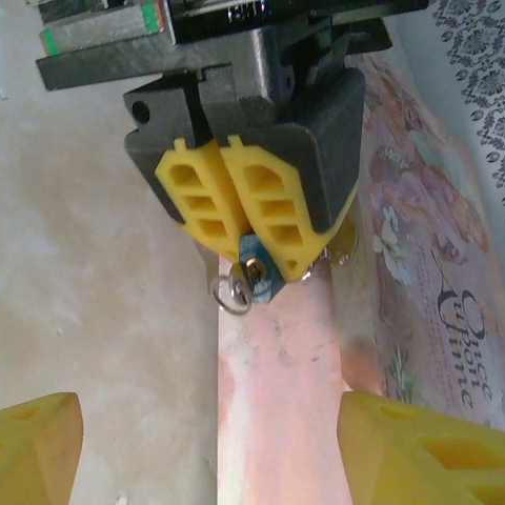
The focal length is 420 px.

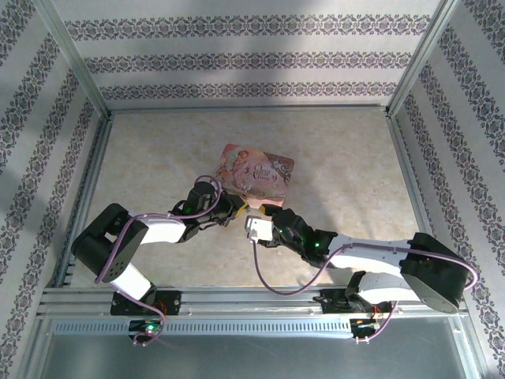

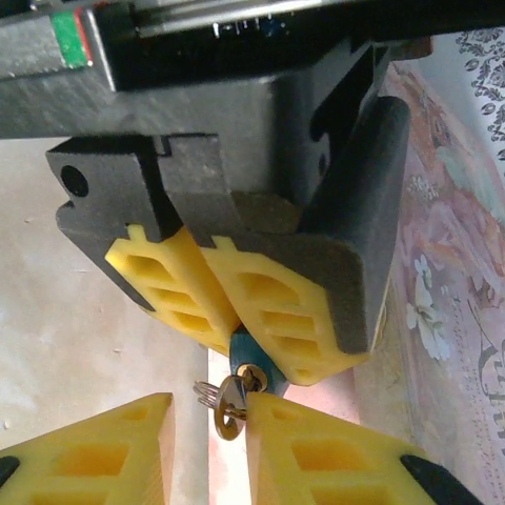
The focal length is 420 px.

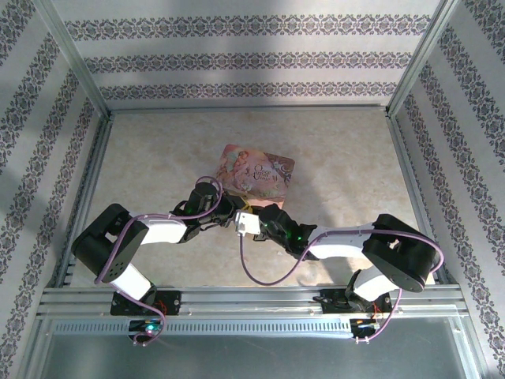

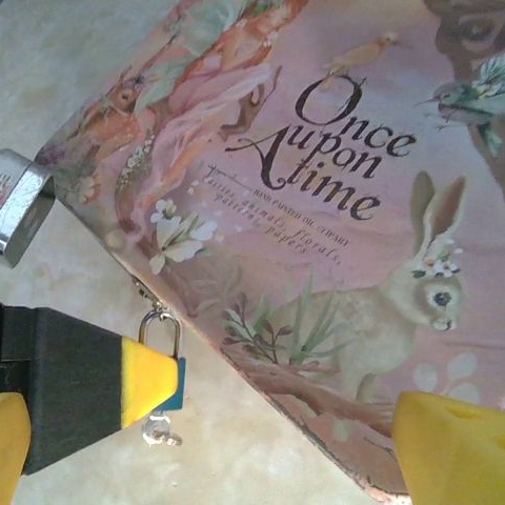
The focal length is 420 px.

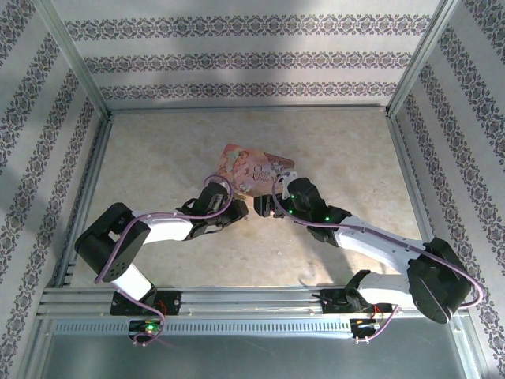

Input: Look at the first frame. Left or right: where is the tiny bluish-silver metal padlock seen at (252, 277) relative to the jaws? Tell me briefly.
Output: Right for the tiny bluish-silver metal padlock seen at (252, 277).
